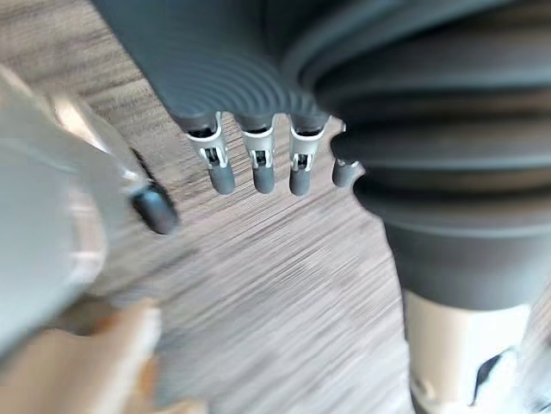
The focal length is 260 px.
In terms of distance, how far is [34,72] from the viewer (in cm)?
44.7

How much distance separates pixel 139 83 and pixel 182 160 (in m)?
0.17

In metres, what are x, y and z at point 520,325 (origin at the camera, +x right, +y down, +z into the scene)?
(0.069, 0.032, 0.076)

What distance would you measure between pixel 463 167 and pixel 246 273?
0.65 m

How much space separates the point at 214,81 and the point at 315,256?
2.283 feet

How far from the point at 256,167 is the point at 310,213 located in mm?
555

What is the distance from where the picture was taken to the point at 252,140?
0.15 meters

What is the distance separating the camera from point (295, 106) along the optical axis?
0.273ft

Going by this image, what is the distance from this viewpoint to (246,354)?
68.9 cm

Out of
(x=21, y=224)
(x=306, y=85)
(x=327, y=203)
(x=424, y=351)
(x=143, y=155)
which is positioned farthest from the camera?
(x=327, y=203)

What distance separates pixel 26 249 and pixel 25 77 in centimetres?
51.5

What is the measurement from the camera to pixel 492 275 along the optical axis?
6.1cm

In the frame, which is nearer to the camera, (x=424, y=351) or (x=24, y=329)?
(x=424, y=351)

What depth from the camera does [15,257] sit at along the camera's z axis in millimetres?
122

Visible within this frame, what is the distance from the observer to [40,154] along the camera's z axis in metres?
0.16

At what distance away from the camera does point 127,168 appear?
344 mm

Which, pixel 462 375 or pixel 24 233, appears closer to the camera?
pixel 462 375

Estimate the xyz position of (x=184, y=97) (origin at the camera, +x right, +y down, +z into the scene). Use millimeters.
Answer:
(-32, -38, 85)

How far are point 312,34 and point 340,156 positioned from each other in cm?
3.1

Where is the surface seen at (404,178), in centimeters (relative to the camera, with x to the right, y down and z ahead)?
(2.9, -0.9, 6.3)

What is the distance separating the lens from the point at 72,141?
214 millimetres

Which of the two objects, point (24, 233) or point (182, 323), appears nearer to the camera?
point (24, 233)

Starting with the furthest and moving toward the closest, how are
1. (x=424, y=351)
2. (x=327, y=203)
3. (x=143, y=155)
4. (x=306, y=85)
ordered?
(x=327, y=203) > (x=143, y=155) > (x=424, y=351) > (x=306, y=85)
